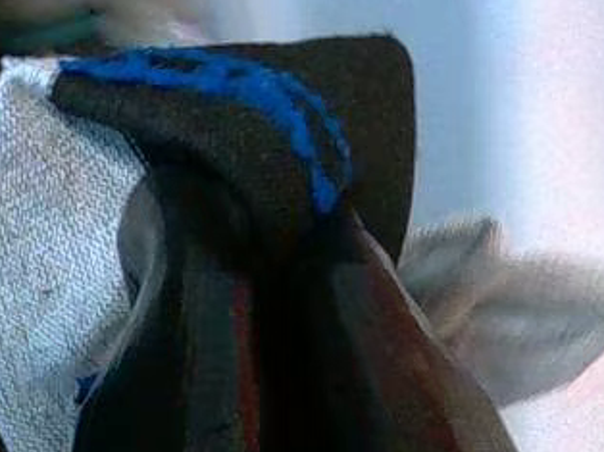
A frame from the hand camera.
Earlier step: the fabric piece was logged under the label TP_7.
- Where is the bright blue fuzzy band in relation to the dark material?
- The bright blue fuzzy band is on the dark material.
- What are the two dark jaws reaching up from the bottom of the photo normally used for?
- Gripping and holding things
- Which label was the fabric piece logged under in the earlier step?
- TP_7
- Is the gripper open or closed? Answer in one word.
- Closed
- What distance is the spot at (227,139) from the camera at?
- ~0.085m
